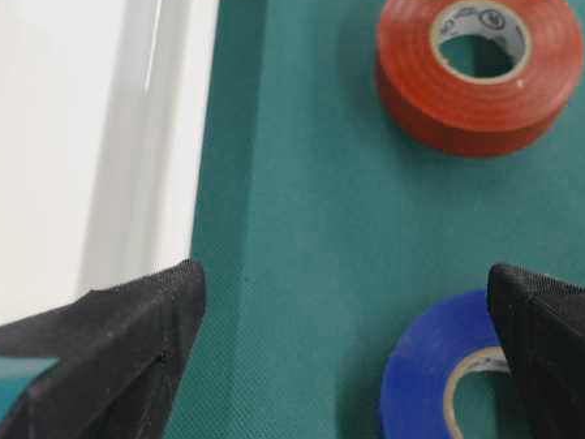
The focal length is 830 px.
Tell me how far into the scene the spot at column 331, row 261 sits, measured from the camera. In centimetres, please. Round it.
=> It's about 28 cm away.
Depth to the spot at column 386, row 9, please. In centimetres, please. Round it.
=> The spot at column 386, row 9 sits about 30 cm away.
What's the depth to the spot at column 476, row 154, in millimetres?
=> Maybe 294 mm.
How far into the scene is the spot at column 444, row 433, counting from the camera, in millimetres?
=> That's 239 mm.
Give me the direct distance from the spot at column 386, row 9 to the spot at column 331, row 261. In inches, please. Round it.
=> Close to 4 in.
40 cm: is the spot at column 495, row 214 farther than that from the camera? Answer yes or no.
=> No
